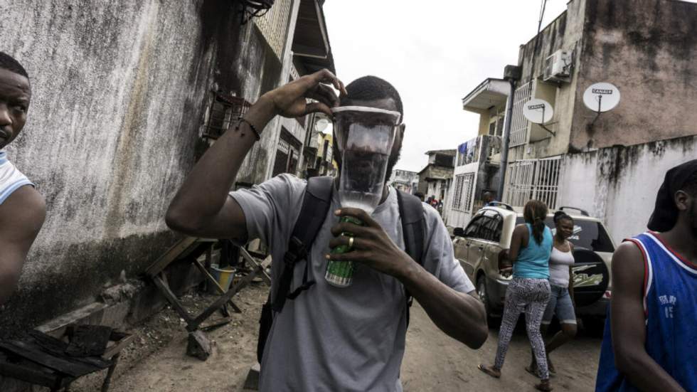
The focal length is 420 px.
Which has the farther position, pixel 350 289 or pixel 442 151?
pixel 442 151

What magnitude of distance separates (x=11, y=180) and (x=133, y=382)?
2.67 m

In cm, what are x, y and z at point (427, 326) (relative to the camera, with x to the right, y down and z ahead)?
(117, 192, 620)

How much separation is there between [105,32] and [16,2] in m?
0.85

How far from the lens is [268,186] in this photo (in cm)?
143

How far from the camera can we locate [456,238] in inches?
319

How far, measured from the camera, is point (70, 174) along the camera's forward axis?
310cm

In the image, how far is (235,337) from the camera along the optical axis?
15.8 feet

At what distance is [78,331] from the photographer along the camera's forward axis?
3045 millimetres

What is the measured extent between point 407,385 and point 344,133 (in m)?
3.56

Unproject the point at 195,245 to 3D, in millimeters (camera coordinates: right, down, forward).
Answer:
(-1631, 525, 4496)

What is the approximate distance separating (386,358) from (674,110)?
45.1ft

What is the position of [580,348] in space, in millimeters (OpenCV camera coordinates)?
(3201, 2098, 5797)

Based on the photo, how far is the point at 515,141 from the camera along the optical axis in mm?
14703

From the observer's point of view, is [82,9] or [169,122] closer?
[82,9]

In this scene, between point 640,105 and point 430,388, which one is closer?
point 430,388

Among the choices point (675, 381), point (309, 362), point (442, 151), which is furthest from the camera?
point (442, 151)

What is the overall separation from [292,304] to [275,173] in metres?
9.90

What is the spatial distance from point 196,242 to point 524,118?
42.0ft

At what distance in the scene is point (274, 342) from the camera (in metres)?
1.34

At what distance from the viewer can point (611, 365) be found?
5.83 ft

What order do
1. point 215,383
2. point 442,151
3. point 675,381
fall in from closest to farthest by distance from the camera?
point 675,381 → point 215,383 → point 442,151

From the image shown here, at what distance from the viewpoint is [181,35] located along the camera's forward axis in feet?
14.1
